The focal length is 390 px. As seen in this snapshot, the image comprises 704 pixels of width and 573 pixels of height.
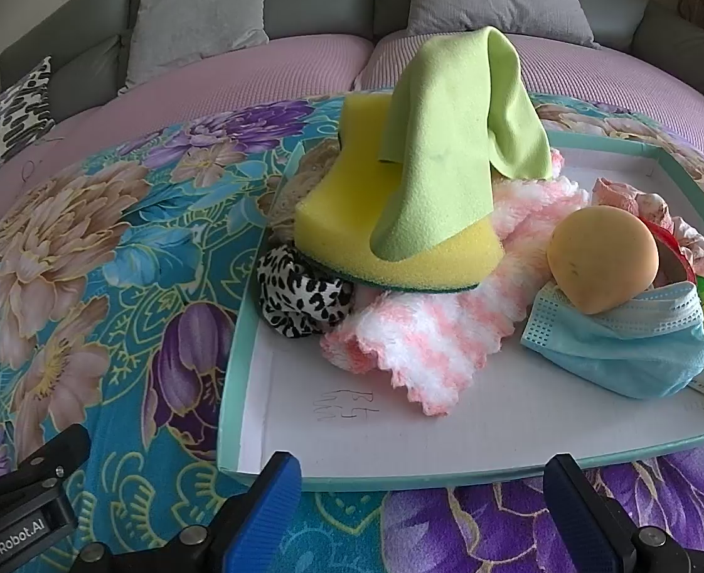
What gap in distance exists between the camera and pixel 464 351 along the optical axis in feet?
0.529

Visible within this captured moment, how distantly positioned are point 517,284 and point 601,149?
0.589ft

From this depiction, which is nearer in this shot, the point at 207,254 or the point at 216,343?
the point at 216,343

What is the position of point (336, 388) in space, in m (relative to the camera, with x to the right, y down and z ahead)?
(-0.008, 0.046, 0.170)

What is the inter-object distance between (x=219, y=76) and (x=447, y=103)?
639 millimetres

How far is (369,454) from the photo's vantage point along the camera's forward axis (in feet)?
0.483

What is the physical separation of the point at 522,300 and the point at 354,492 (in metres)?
0.112

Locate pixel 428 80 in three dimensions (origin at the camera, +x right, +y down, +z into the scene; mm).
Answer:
(23, -73, 120)

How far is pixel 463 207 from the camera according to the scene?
12.5 centimetres

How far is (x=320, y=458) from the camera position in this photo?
15.0cm

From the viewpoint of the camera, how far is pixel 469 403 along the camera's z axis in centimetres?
15.4

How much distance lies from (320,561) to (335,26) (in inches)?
42.32

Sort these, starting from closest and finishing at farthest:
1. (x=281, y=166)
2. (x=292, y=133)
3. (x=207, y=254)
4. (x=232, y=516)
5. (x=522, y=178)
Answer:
(x=232, y=516) → (x=522, y=178) → (x=207, y=254) → (x=281, y=166) → (x=292, y=133)

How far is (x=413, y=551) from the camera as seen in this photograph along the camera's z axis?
0.379ft

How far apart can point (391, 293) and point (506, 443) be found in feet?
0.256

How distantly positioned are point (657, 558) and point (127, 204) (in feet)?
1.392

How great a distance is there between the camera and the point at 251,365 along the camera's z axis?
6.74 inches

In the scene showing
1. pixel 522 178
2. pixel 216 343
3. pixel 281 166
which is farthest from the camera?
pixel 281 166

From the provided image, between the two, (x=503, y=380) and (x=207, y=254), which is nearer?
(x=503, y=380)

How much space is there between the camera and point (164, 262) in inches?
10.05

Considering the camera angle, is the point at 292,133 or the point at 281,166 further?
the point at 292,133

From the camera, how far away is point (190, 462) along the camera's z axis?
0.515ft

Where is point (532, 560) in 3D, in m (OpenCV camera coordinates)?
(0.064, 0.099, 0.103)
